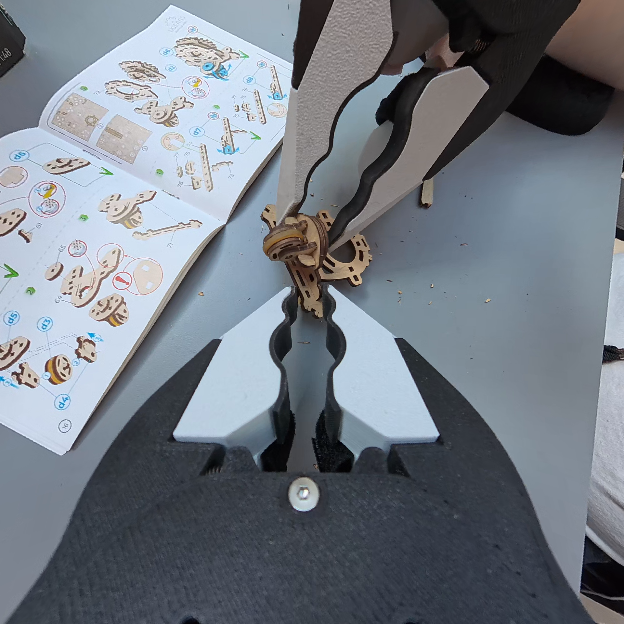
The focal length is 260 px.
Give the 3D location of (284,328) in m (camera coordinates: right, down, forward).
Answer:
(-0.011, 0.006, 0.102)

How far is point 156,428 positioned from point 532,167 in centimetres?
30.7

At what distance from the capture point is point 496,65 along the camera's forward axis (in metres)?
0.105

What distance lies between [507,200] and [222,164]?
0.216 meters

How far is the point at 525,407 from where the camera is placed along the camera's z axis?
0.543 ft

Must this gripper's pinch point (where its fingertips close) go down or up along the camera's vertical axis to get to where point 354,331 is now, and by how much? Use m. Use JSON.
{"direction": "down", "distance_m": 0.022}

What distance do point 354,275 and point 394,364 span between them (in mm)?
87

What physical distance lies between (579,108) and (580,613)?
336 mm

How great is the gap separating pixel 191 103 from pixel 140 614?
0.838ft

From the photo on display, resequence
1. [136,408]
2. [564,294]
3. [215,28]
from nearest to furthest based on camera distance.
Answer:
[136,408] → [564,294] → [215,28]

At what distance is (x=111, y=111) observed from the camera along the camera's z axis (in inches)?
6.94

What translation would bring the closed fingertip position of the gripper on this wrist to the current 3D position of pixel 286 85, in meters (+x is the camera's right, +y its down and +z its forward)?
(-0.020, -0.165, 0.055)

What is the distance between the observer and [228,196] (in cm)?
17.3

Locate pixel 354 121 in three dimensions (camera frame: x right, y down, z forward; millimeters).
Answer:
(34, -152, 209)

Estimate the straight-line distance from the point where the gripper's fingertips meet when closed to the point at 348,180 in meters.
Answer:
0.097

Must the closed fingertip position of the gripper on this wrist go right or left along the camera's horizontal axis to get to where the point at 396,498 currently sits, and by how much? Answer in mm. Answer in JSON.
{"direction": "right", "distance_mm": 16}

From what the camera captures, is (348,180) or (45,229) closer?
(45,229)

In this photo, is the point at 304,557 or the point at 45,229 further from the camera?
the point at 45,229

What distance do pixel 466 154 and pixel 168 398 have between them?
0.265 m

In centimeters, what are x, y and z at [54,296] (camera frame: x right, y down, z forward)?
(-14.2, -0.9, 14.4)

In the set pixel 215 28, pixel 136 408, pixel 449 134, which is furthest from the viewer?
pixel 215 28

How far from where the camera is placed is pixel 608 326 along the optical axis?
232 mm

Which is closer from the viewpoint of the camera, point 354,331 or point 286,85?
point 354,331

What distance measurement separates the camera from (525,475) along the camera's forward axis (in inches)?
6.10

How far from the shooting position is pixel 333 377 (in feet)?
0.261

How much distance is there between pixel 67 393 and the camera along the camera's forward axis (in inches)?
5.35

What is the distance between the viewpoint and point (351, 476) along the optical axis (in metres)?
0.053
